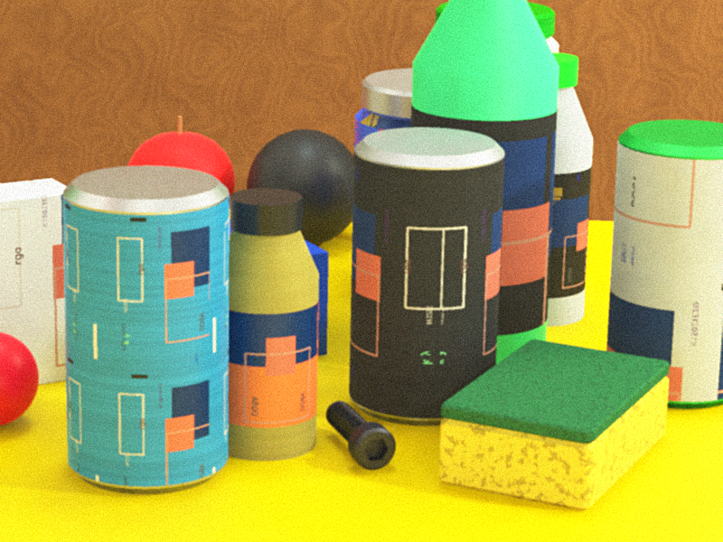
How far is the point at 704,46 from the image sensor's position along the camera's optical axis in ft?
4.94

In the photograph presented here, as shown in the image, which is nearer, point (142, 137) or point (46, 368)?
point (46, 368)

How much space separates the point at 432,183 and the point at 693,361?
5.98 inches

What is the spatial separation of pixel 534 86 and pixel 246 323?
0.662 feet

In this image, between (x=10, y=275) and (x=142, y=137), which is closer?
(x=10, y=275)

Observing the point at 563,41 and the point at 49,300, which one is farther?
the point at 563,41

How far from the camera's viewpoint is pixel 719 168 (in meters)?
0.93

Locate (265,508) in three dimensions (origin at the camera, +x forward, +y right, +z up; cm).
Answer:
(83.7, -3.8, -9.4)

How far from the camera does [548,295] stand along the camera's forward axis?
3.390 feet

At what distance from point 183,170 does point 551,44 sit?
1.227 feet

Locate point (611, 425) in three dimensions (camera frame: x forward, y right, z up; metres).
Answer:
(0.850, 0.101, -0.062)

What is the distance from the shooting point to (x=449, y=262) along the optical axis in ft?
2.98

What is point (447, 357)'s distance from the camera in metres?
0.92

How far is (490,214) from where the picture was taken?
0.91m

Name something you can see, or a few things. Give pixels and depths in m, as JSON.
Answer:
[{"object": "bottle", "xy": [271, 328], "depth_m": 0.870}, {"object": "can", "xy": [146, 327], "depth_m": 0.824}]

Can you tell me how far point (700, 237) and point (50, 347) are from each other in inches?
11.79

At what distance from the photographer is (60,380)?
97.6 centimetres

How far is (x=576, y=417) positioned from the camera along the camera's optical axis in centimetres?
84.3
